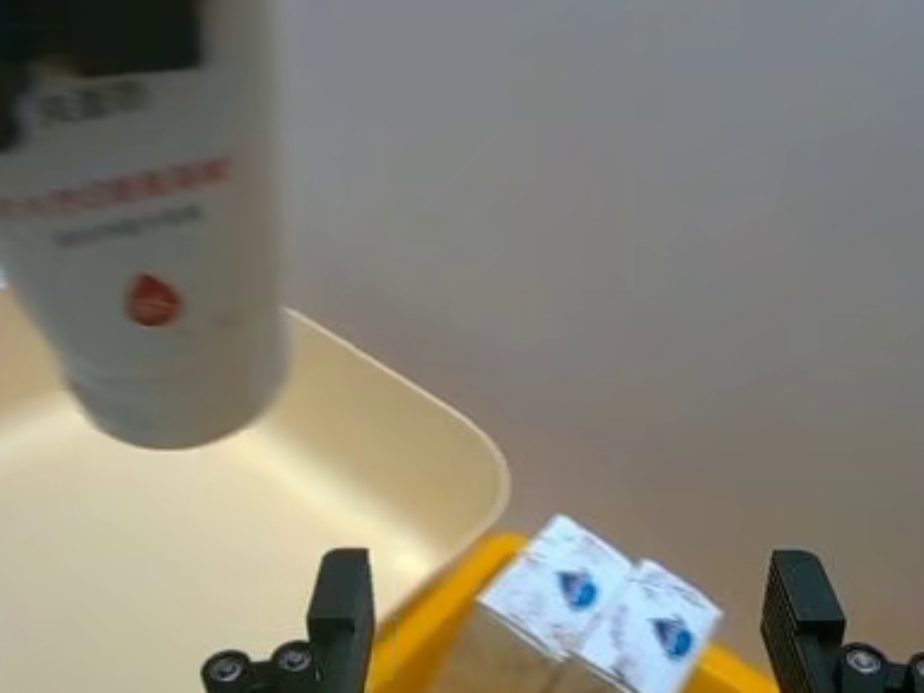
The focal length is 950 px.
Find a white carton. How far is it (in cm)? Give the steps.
Position in the image: (548, 597)
Edges: (465, 626), (551, 683)
Apparent size = √((551 − 465)² + (683 − 626)²) = 103 px
True size ≈ 3.5 cm
Distance = focal length × true size ÷ apparent size = 950 × 3.5 ÷ 103 = 32.3 cm
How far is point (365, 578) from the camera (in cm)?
16.2
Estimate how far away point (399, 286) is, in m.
0.47
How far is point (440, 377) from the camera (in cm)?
47.6
